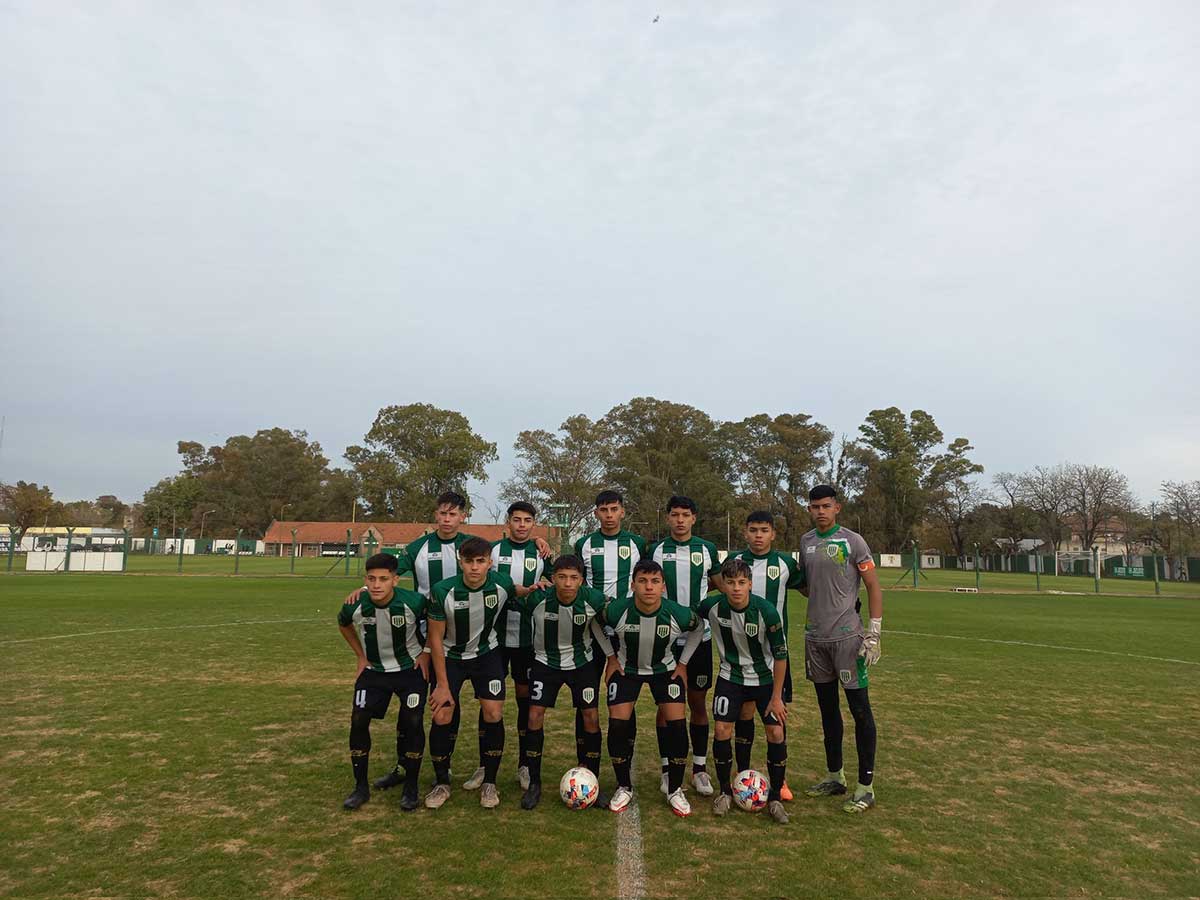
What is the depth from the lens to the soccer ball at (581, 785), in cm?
482.8
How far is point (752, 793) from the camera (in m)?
4.805
